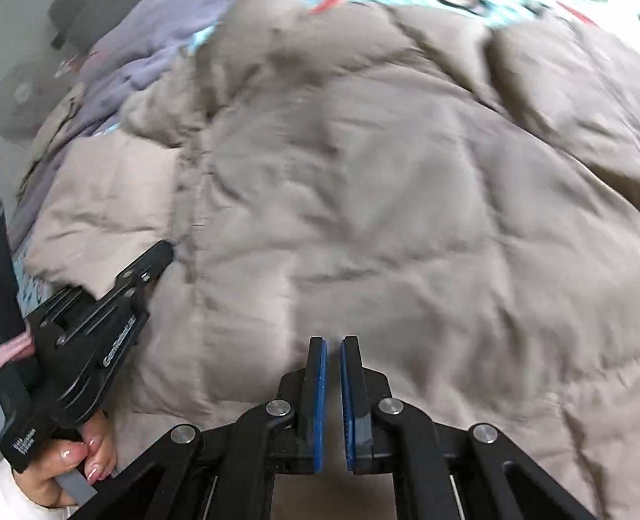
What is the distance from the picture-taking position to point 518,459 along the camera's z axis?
44 mm

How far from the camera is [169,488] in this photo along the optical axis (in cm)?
4.1

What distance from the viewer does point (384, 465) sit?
0.183ft

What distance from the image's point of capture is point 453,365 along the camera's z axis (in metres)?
0.096

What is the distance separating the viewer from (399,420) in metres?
0.060
